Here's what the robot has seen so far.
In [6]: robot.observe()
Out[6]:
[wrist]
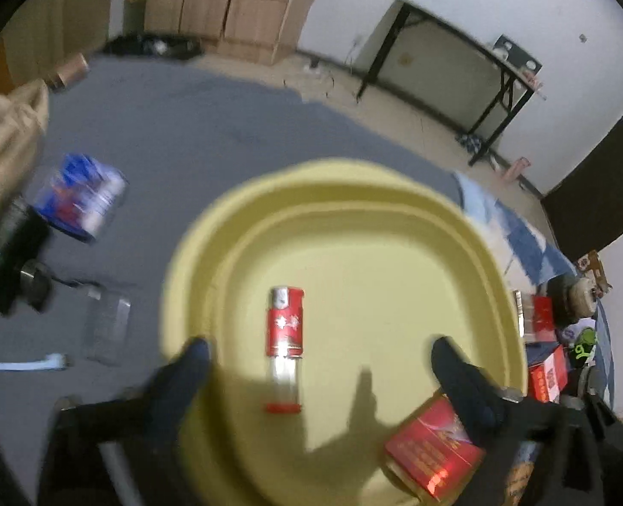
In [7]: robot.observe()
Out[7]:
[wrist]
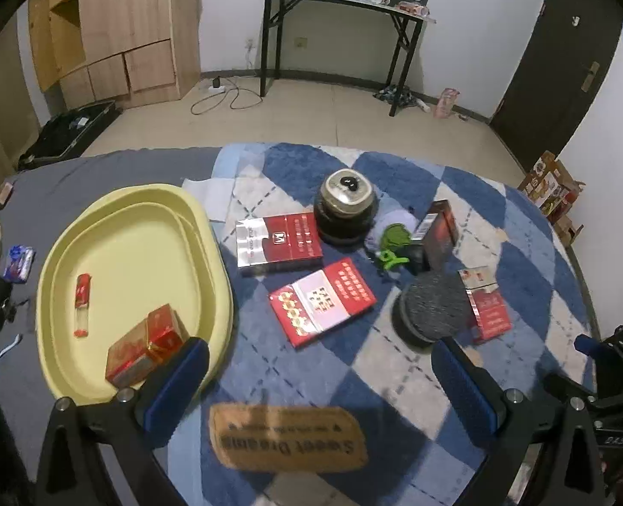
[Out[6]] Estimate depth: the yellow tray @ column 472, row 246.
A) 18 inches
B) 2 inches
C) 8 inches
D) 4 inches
C
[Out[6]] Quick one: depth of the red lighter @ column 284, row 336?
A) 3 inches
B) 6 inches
B
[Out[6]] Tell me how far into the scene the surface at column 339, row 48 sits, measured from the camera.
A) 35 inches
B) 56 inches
B
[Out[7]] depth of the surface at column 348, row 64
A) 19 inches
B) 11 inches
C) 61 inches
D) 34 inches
C
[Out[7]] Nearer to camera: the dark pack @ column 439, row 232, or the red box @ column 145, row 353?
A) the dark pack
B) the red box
B
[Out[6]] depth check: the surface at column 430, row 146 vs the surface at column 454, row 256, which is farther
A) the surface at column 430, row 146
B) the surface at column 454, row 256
A
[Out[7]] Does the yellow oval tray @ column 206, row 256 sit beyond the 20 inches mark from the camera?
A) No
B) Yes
A
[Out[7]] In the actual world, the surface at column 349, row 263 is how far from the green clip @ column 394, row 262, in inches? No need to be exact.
2 inches.
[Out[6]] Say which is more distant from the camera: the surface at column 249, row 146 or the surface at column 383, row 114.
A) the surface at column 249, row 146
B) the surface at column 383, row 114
B
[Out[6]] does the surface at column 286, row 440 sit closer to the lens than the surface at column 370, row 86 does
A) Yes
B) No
A
